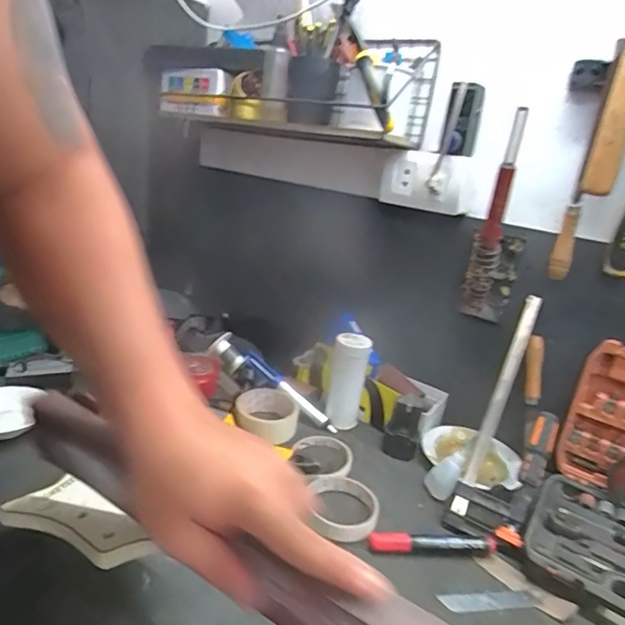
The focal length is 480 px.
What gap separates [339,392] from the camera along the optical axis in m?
0.753

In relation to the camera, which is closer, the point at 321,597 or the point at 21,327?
the point at 321,597

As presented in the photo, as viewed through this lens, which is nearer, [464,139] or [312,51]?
[464,139]

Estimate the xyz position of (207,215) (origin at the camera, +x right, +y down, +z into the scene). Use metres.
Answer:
(-0.214, -0.198, 0.970)

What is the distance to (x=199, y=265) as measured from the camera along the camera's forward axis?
99.5 cm

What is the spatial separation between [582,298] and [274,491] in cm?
52.0

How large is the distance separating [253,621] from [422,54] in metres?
0.715

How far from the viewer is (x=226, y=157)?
93.0 centimetres

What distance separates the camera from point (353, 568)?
10.60 inches

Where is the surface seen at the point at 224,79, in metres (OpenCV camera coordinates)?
(-0.143, -0.377, 0.769)

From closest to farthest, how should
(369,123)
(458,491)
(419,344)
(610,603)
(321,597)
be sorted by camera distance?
(321,597), (610,603), (458,491), (369,123), (419,344)

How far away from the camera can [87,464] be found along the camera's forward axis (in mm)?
392

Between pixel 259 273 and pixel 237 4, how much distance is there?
48.0 centimetres

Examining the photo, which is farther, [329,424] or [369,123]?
[329,424]

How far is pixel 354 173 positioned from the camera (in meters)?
0.777

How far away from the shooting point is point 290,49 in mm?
722

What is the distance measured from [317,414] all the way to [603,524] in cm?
38.0

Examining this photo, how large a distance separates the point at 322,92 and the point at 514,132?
0.299 metres

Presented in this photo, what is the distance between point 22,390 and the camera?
635 mm

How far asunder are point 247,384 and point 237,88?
1.503 ft

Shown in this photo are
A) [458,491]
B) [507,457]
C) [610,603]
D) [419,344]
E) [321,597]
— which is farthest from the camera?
[419,344]

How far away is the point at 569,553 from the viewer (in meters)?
0.513

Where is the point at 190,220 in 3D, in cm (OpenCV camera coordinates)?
(-25.3, -19.1, 98.2)
